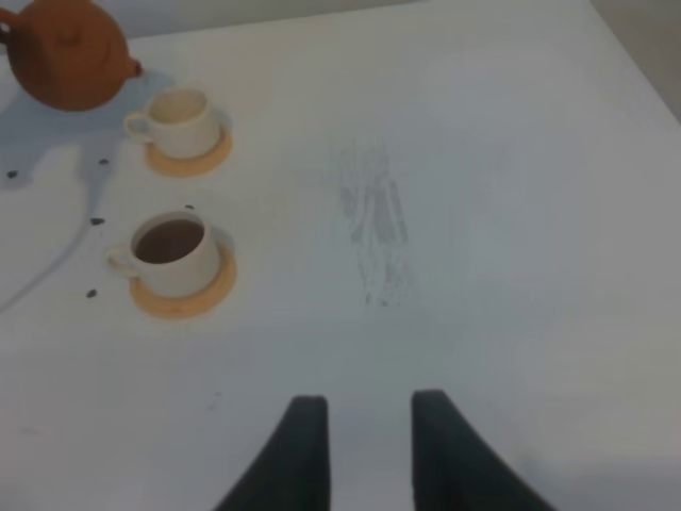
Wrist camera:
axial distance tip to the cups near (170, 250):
29.6 centimeters
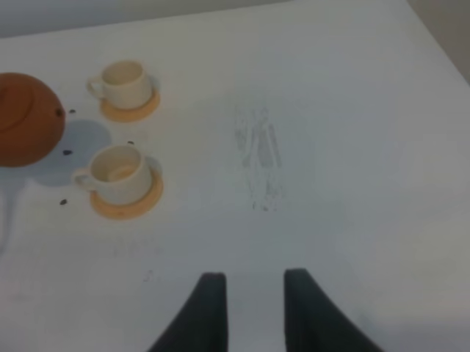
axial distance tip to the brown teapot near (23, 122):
23.6 centimeters
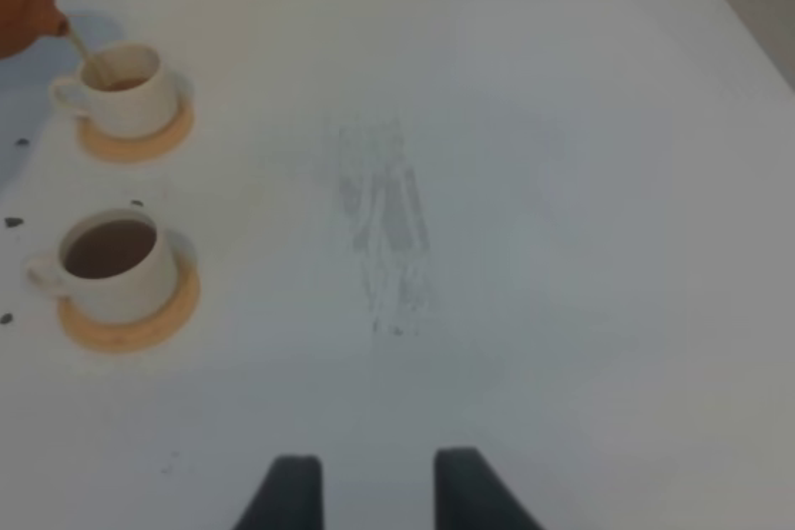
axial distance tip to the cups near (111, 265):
29.4 centimeters
